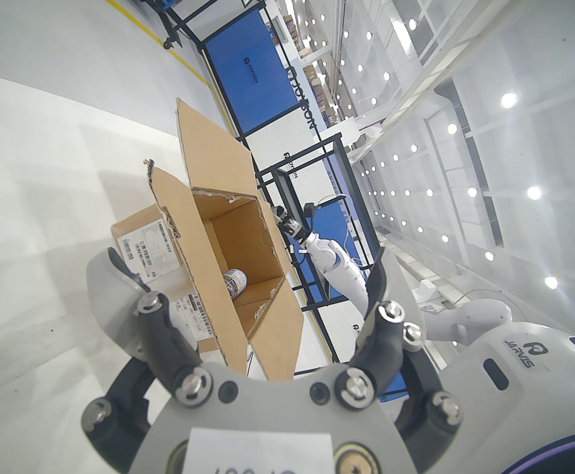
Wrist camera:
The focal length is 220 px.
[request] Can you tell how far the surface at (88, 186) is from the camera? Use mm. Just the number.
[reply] 320
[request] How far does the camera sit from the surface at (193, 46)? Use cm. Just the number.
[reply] 290
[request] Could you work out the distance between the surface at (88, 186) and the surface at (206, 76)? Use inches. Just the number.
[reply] 141
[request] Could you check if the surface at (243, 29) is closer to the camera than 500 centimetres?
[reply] yes
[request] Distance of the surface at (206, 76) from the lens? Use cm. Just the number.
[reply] 299
